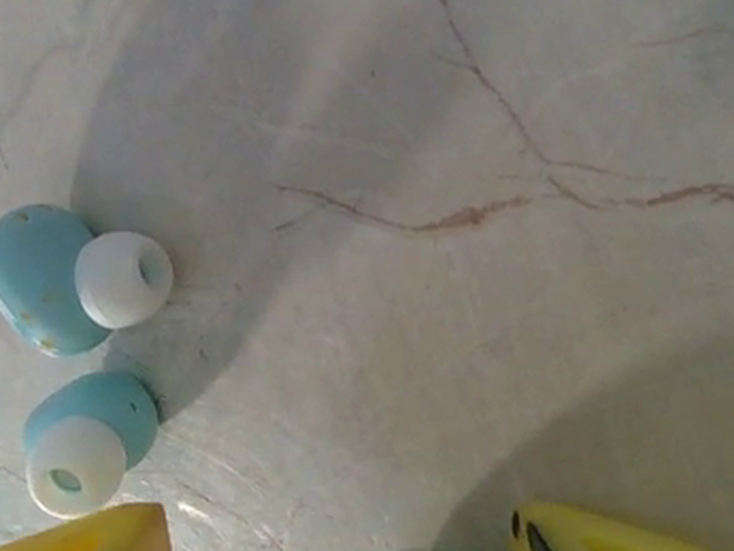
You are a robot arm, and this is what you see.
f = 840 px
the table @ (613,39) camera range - 7.4 cm.
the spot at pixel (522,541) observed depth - 8.8 cm.
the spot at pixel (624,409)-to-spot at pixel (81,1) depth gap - 2.0 cm.
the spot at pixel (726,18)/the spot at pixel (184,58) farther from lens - The spot at pixel (184,58).
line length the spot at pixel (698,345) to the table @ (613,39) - 2.9 cm.
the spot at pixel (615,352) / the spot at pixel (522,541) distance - 2.2 cm.
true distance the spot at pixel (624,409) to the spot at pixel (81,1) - 8.1 cm.
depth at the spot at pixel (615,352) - 8.3 cm.
